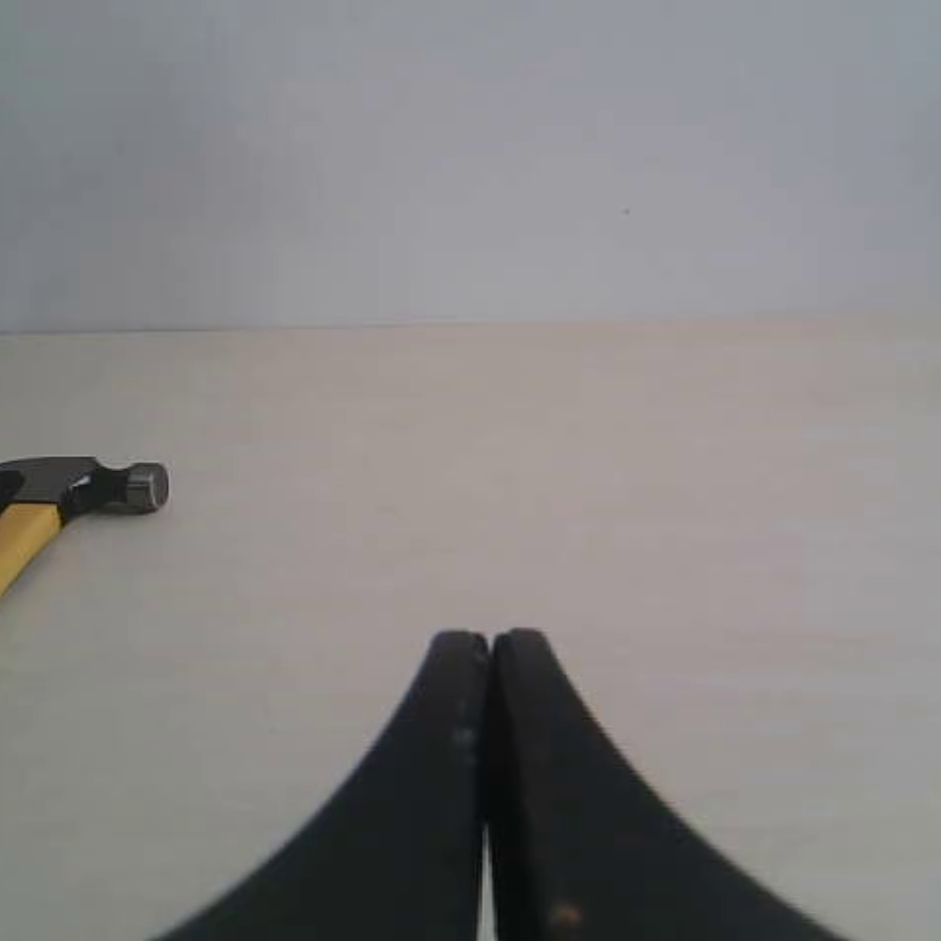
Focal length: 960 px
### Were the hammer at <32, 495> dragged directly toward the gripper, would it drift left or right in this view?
Right.

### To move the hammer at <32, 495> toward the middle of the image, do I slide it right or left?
Right.

